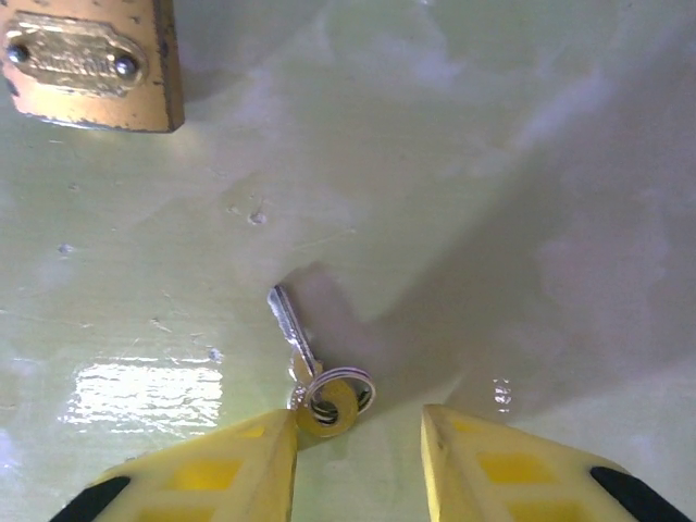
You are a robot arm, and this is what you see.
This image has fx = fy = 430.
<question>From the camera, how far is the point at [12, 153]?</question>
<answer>about 89 mm</answer>
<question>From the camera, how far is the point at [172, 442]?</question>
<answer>about 95 mm</answer>
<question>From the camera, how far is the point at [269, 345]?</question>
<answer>about 93 mm</answer>
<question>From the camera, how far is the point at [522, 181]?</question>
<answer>about 89 mm</answer>
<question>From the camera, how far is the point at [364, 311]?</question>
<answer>about 92 mm</answer>
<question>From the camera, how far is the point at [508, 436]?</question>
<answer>about 74 mm</answer>
